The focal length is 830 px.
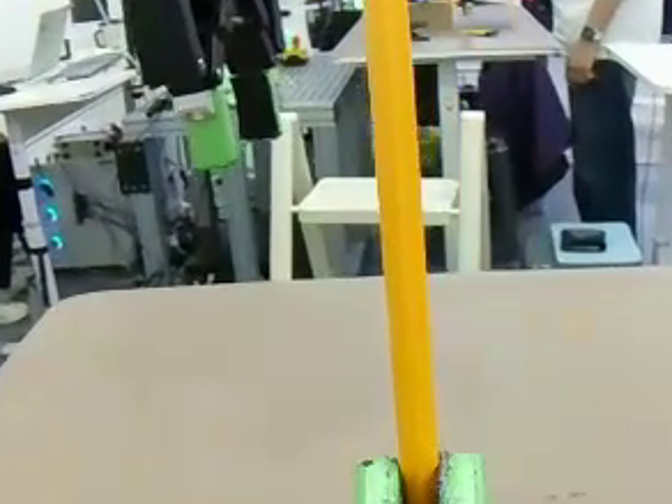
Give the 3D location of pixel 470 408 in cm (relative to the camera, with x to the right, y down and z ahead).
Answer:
(8.5, 10.0, 52.4)

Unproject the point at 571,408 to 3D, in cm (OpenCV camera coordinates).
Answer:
(14.9, 9.9, 51.2)

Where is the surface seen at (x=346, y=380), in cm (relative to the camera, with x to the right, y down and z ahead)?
(0.7, 8.8, 57.3)

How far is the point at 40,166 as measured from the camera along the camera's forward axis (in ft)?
9.170

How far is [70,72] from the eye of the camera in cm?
247.1

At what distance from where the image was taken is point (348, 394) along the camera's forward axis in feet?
1.822

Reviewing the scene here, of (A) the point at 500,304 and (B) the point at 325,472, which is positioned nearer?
(B) the point at 325,472

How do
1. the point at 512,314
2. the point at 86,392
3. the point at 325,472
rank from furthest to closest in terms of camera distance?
the point at 512,314 → the point at 86,392 → the point at 325,472

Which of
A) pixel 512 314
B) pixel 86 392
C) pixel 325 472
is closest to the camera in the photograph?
pixel 325 472

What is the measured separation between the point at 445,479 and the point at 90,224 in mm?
3079

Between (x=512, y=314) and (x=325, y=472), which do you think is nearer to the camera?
(x=325, y=472)

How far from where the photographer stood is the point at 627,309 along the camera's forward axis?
634 mm

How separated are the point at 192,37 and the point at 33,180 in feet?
6.976

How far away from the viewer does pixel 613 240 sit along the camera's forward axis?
1.800 metres

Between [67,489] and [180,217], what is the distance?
2.099m

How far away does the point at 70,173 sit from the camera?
9.799ft

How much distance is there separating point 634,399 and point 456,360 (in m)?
0.129

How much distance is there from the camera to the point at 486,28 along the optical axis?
2.420 m

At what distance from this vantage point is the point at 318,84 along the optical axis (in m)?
2.411

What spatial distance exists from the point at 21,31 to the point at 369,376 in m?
3.777

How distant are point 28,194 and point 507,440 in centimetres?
209.0

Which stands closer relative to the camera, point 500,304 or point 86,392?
point 86,392

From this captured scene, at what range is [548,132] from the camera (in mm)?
3012
